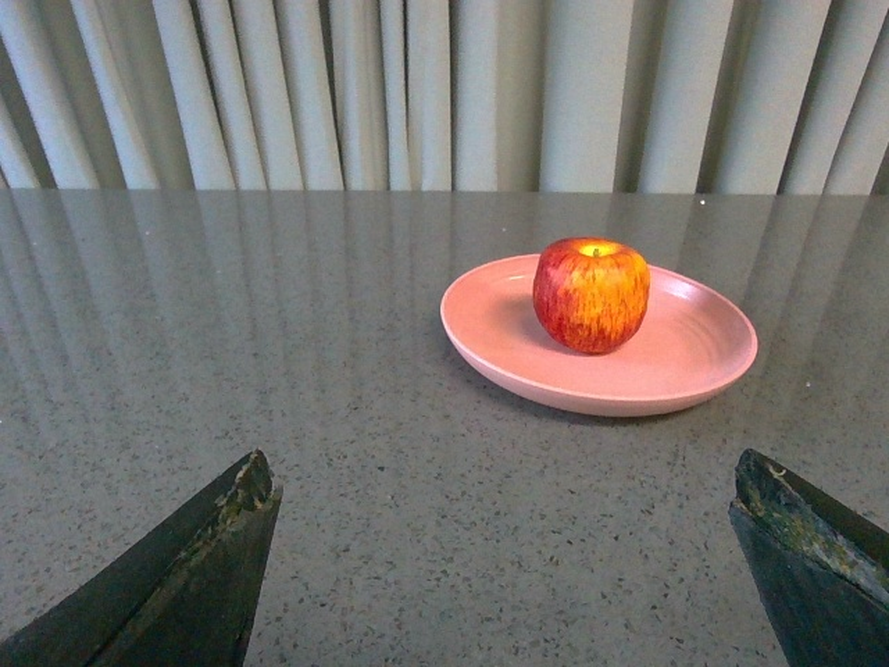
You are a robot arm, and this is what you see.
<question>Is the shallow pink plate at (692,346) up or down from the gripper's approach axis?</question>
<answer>down</answer>
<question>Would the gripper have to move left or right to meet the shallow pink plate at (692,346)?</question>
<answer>right</answer>
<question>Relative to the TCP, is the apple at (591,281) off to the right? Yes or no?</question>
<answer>yes</answer>
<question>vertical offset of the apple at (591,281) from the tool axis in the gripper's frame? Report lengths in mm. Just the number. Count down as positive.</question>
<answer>60</answer>
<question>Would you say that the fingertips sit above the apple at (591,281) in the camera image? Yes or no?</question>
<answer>no</answer>
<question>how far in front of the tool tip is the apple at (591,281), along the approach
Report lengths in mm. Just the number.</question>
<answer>215</answer>
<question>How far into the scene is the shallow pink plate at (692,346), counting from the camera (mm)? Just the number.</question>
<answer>355</answer>
